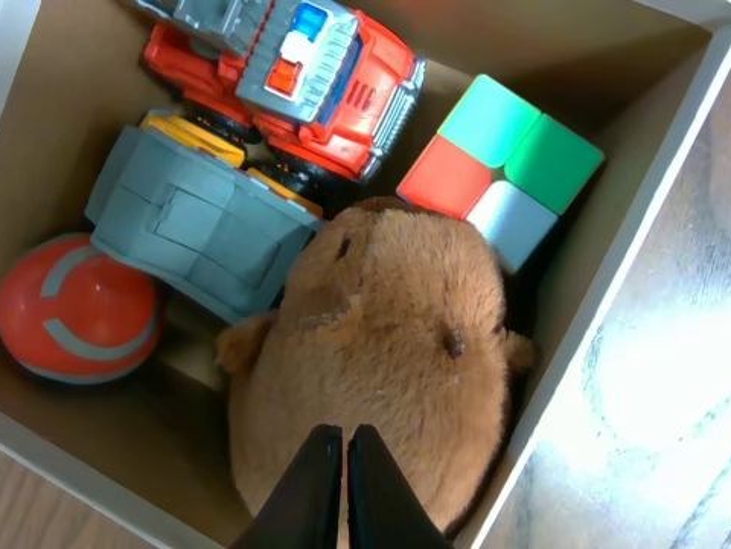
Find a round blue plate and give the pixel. This photo doesn't show any round blue plate.
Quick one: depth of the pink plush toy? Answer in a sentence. The camera can't see the pink plush toy from here.
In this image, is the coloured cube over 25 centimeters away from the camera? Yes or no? no
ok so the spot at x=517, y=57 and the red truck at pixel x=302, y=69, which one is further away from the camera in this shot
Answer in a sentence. Given the spot at x=517, y=57 and the red truck at pixel x=302, y=69, the farther one from the lens is the spot at x=517, y=57.
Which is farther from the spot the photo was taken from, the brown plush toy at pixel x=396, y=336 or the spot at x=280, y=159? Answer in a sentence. Given the brown plush toy at pixel x=396, y=336 and the spot at x=280, y=159, the farther one from the lens is the spot at x=280, y=159.
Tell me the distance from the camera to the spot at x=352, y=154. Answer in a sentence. From where the picture was taken, the spot at x=352, y=154 is about 18.7 centimeters away.
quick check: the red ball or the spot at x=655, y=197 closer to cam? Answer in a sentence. From the camera's viewpoint, the closer of the red ball and the spot at x=655, y=197 is the spot at x=655, y=197.
